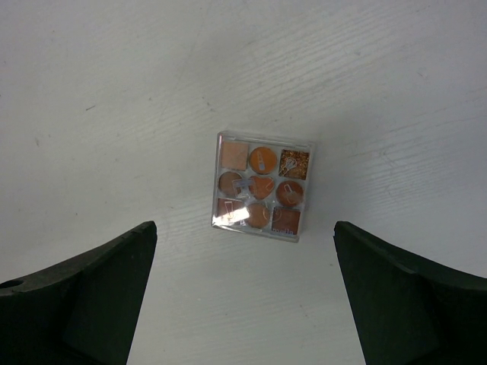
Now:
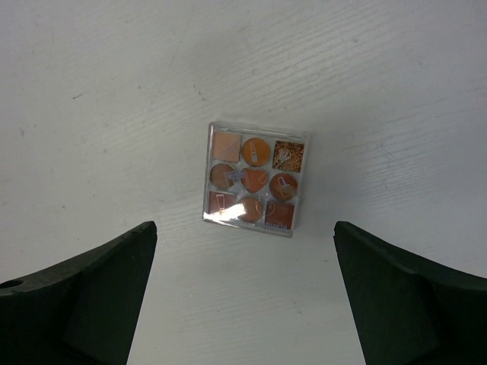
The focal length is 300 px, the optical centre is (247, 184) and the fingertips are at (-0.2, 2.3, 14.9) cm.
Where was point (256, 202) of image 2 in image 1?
[263, 209]
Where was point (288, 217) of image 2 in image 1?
[294, 223]
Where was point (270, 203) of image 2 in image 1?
[277, 209]
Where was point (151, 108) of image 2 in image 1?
[162, 118]
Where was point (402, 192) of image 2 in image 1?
[404, 197]
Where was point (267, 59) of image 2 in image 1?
[273, 71]
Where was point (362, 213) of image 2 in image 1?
[366, 218]
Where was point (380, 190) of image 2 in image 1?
[384, 196]
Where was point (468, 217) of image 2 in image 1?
[469, 220]
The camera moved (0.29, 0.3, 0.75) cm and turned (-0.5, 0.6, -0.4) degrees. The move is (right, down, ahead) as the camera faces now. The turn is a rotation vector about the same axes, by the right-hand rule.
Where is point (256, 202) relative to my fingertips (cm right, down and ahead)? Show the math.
In image 1: (263, 209)
Lens distortion: small
With the camera's turn undone = (263, 209) rotated by (0.5, -0.6, 0.4) degrees = (260, 206)
Parallax in x = 260 - 256 = 4 px, too small to triangulate
Depth by eye: about 20.2 cm
Right of the camera = (x - centre x) * depth / focal length = (256 - 247) * 20.2 / 300 = 0.6 cm
Down from the camera = (y - centre y) * depth / focal length = (202 - 184) * 20.2 / 300 = 1.2 cm
From the fingertips = (right, down, depth) - fingertips = (0.6, 1.2, 20.2) - (-0.2, 2.3, 14.9) = (0.8, -1.1, 5.3) cm
Between the fingers? no
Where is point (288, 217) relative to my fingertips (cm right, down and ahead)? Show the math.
In image 1: (294, 223)
Lens distortion: small
With the camera's turn undone = (294, 223) rotated by (0.5, -0.6, 0.4) degrees = (290, 221)
Parallax in y = 221 - 217 = 4 px, too small to triangulate
Depth by eye: about 19.5 cm
Right of the camera = (x - centre x) * depth / focal length = (288 - 247) * 19.5 / 300 = 2.7 cm
Down from the camera = (y - centre y) * depth / focal length = (217 - 184) * 19.5 / 300 = 2.1 cm
From the fingertips = (right, down, depth) - fingertips = (2.7, 2.1, 19.5) - (-0.2, 2.3, 14.9) = (2.9, -0.2, 4.6) cm
Between the fingers? no
